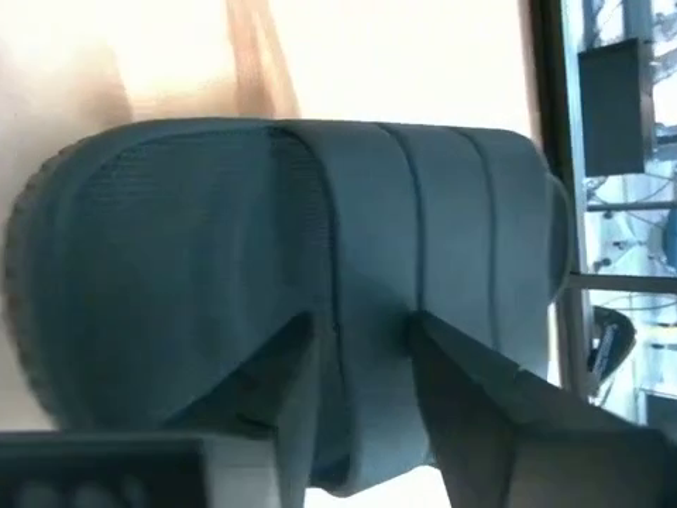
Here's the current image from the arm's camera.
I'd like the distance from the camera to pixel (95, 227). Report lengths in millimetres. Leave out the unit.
85
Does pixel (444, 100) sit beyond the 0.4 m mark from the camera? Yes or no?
no
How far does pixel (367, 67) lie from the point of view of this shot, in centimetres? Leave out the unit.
16.8
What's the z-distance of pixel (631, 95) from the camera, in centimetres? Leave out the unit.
211.3
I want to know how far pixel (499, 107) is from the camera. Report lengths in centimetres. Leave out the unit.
25.4
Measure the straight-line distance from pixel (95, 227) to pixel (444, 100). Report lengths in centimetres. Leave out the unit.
16.9
